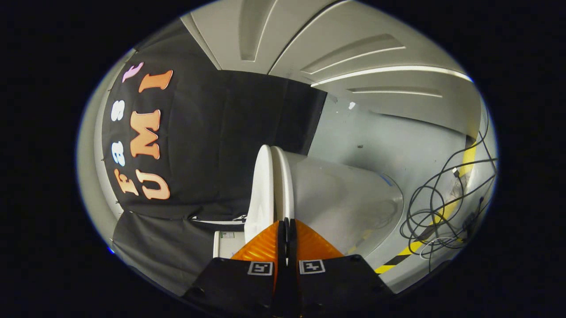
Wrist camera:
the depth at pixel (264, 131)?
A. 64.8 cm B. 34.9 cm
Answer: A
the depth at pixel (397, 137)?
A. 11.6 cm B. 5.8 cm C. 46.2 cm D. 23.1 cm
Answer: D
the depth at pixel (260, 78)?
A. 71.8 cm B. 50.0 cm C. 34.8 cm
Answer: B
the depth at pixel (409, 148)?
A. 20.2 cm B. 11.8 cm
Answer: A
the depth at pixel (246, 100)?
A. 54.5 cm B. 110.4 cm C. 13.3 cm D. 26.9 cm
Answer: A
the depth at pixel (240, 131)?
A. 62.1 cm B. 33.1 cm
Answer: A
